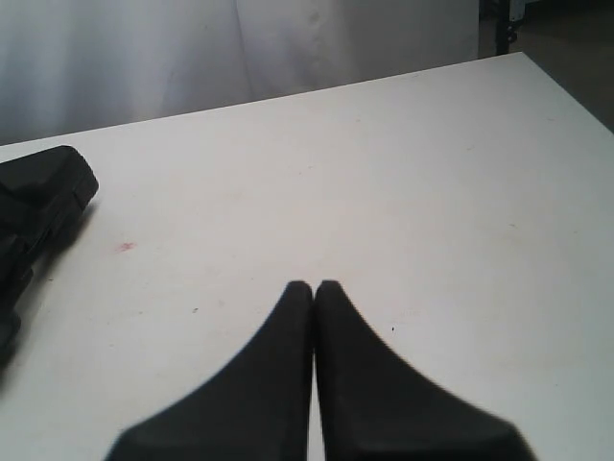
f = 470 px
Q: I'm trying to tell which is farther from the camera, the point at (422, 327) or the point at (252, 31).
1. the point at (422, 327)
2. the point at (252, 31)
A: 2
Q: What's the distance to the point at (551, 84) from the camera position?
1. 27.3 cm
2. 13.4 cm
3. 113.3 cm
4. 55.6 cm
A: 4
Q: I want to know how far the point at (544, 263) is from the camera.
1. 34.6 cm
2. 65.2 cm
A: 1
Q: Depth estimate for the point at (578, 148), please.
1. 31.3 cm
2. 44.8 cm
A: 2
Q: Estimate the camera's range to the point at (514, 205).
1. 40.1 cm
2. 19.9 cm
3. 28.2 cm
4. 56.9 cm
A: 1
